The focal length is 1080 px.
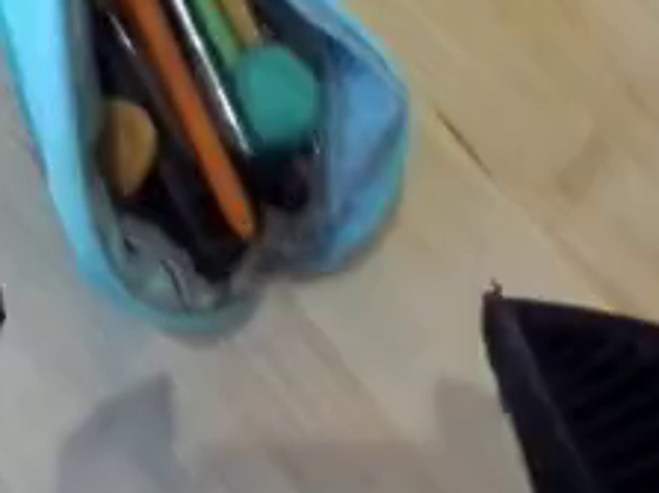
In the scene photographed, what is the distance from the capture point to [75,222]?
12.94 inches

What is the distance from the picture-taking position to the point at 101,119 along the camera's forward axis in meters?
0.380

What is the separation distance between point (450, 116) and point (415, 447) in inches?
5.08

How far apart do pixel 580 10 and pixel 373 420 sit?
184mm

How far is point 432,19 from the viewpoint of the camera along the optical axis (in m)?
0.436

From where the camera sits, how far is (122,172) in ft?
1.264

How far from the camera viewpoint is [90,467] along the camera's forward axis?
40.0cm

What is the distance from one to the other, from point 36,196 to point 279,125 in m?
0.100

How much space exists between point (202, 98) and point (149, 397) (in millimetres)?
114

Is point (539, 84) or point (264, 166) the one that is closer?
point (264, 166)

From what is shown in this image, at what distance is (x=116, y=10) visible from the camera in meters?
0.388

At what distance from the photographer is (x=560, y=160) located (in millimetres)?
432

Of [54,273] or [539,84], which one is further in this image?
[539,84]

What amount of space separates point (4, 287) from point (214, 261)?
0.088 metres

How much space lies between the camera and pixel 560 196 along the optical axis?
0.430 meters

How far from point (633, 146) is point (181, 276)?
0.189 metres

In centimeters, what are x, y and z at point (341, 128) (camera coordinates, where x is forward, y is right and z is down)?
(36.5, 0.3, -4.0)

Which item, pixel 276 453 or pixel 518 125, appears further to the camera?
pixel 518 125

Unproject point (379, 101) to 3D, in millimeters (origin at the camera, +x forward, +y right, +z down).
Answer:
(340, 15, -45)

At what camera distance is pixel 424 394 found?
0.414m

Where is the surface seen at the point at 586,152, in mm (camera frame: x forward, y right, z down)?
(433, 100, -37)
